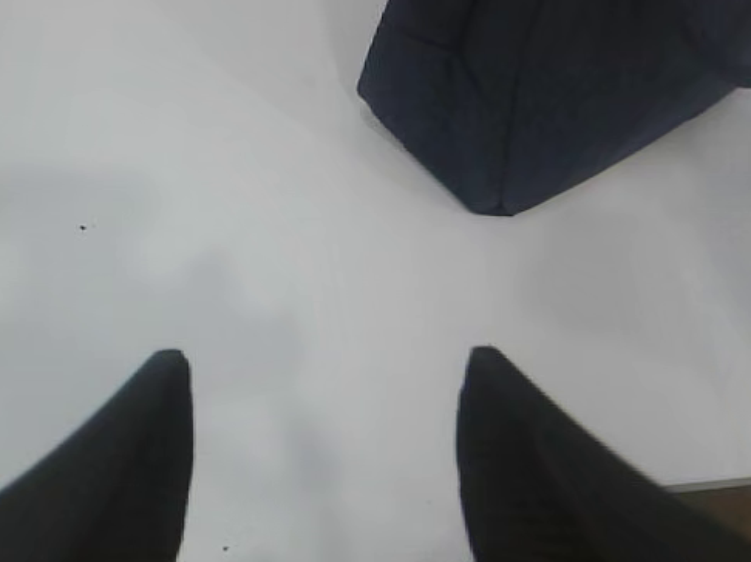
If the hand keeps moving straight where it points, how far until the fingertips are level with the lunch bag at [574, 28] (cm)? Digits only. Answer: 24.8
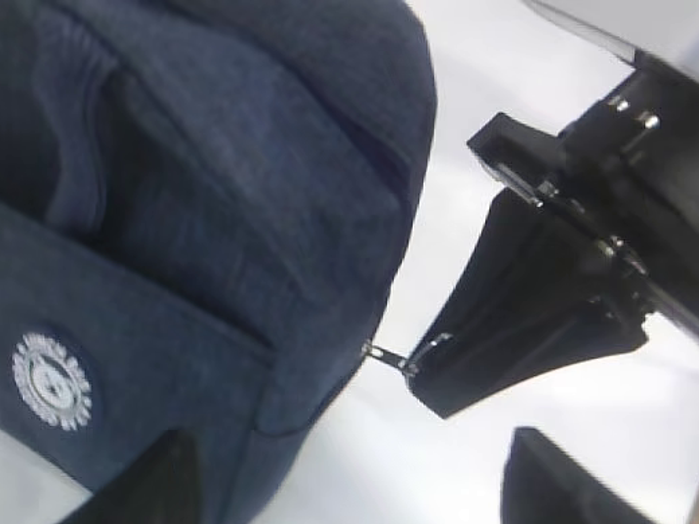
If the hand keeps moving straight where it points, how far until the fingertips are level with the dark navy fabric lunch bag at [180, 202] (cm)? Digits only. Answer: 7.7
